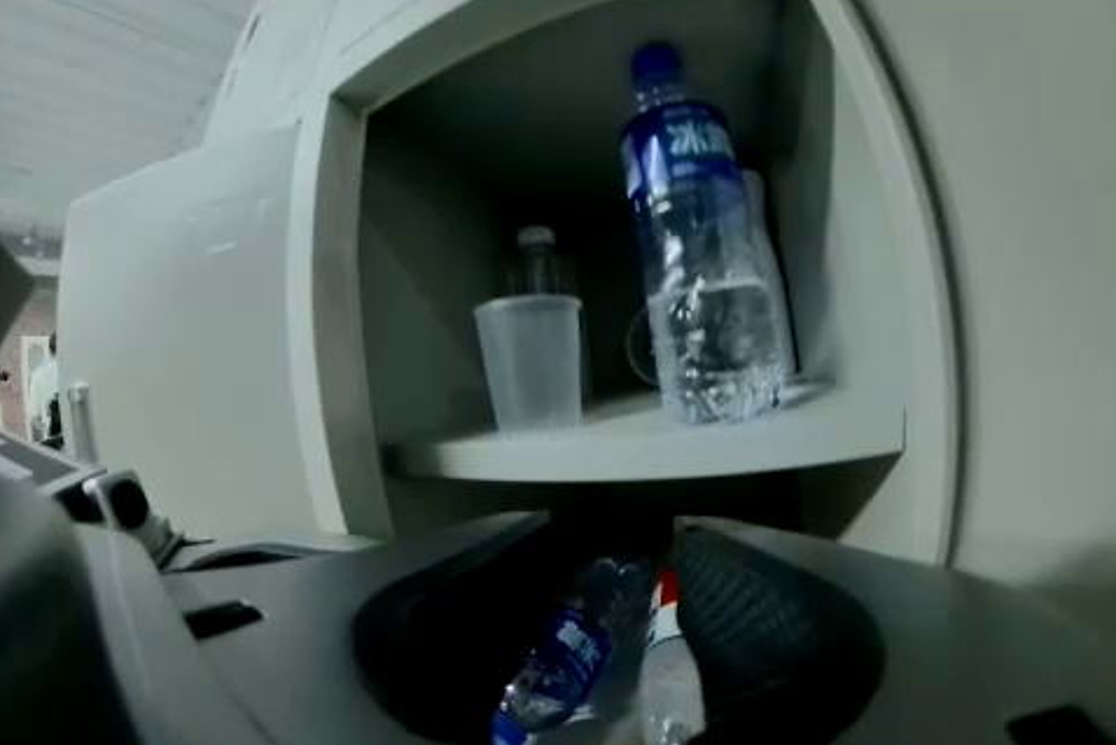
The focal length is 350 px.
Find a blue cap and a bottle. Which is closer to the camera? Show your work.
Blue cap: pixel (654, 64), depth ~ 18.8 cm
Bottle: pixel (713, 325), depth ~ 16.5 cm
Compare the depths: 16.5 < 18.8
Closer: bottle
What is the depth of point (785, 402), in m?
0.185
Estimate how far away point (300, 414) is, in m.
0.150
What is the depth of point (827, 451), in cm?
13.5
